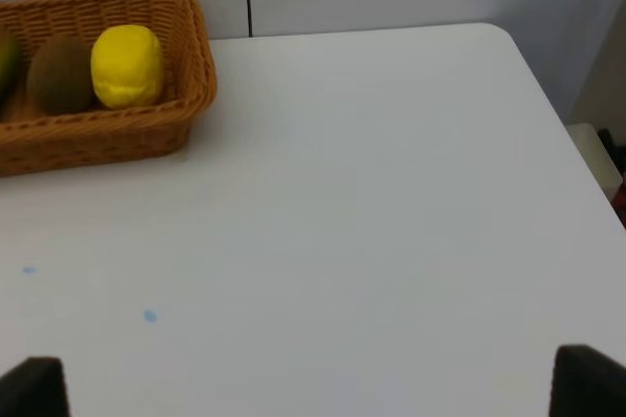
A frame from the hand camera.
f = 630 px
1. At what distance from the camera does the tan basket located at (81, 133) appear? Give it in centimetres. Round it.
48 cm
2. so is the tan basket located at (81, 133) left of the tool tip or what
yes
